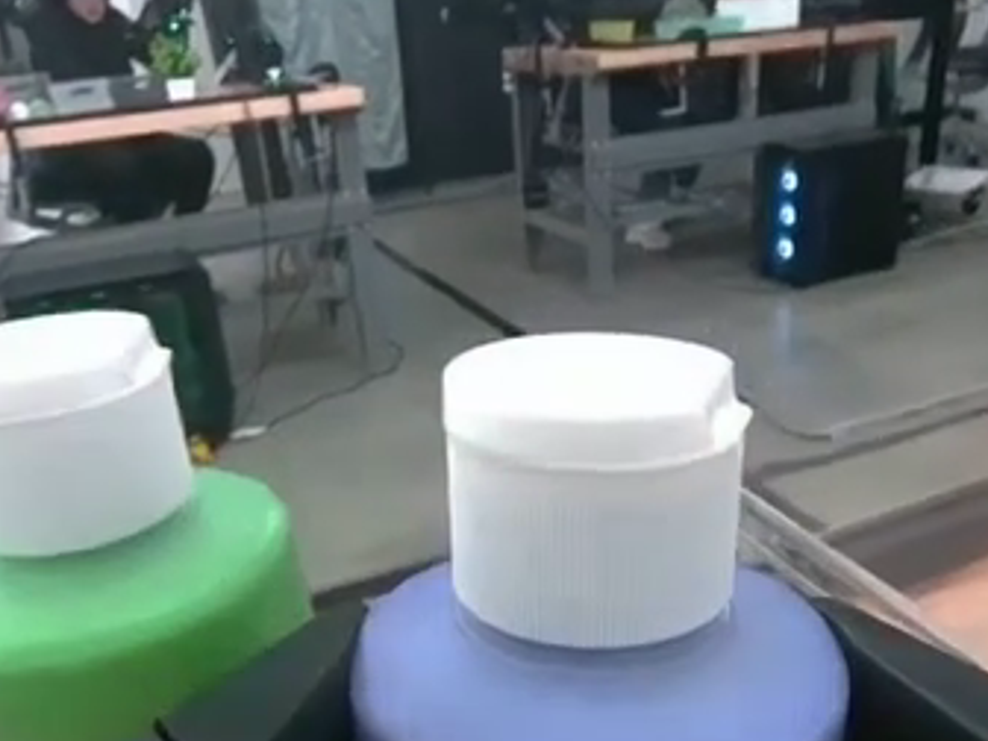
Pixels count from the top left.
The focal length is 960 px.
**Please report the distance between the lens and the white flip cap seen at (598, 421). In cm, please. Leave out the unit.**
7.5

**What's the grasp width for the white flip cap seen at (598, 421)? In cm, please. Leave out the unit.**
2.4

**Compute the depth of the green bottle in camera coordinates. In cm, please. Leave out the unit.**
11.2

